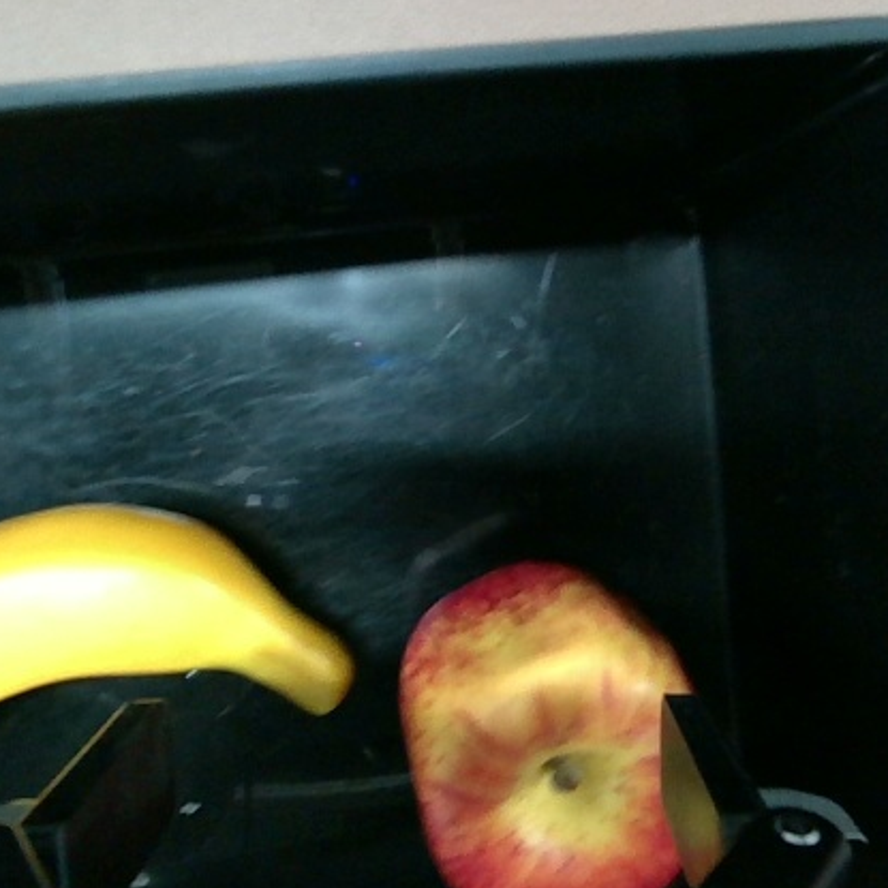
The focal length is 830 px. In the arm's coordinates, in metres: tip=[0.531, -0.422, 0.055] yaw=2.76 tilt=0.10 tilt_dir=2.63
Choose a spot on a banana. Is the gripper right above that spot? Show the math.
Banana: at (16, 617)
Where the gripper would land: (418, 683)
Offset right in the picture ≈ -0.087 m
Offset up in the picture ≈ 0.016 m
Picture right, in the arm's axes = (cos(yaw), sin(yaw)) = (cos(2.76), sin(2.76)) = (-0.928, 0.372)
Picture up, in the arm's axes = (-sin(yaw), cos(yaw)) = (-0.372, -0.928)
Move = offset right · picture right + offset up · picture up = -0.087 · (-0.928, 0.372) + 0.016 · (-0.372, -0.928) = (0.075, -0.047) m
New position = tip + move = (0.531, -0.422) + (0.075, -0.047) = (0.606, -0.469) m
Distance to move = √(0.075² + (-0.047)²) = 0.089 m
Lined up (within 0.02 m)? 0.089 ≥ 0.02, so no
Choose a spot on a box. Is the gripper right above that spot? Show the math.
Box: at (422, 65)
Where the gripper would land: (418, 683)
Offset right in the picture ≈ 0.002 m
Offset up in the picture ≈ 0.114 m
Picture right, in the arm's axes = (cos(yaw), sin(yaw)) = (cos(2.76), sin(2.76)) = (-0.928, 0.372)
Picture up, in the arm's axes = (-sin(yaw), cos(yaw)) = (-0.372, -0.928)
Move = offset right · picture right + offset up · picture up = 0.002 · (-0.928, 0.372) + 0.114 · (-0.372, -0.928) = (-0.044, -0.105) m
New position = tip + move = (0.531, -0.422) + (-0.044, -0.105) = (0.487, -0.527) m
Distance to move = √((-0.044)² + (-0.105)²) = 0.114 m
Lined up (within 0.02 m)? 0.114 ≥ 0.02, so no
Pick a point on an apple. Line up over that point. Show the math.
Apple: at (542, 735)
Where the gripper would land: (418, 683)
Offset right in the picture ≈ 0.025 m
Offset up in the picture ≈ -0.005 m
Picture right, in the arm's axes = (cos(yaw), sin(yaw)) = (cos(2.76), sin(2.76)) = (-0.928, 0.372)
Picture up, in the arm's axes = (-sin(yaw), cos(yaw)) = (-0.372, -0.928)
Move = offset right · picture right + offset up · picture up = 0.025 · (-0.928, 0.372) + (-0.005) · (-0.372, -0.928) = (-0.021, 0.014) m
New position = tip + move = (0.531, -0.422) + (-0.021, 0.014) = (0.510, -0.408) m
Distance to move = √((-0.021)² + 0.014²) = 0.025 m
Lined up before the move (within 0.02 m)? 0.025 ≥ 0.02, so no
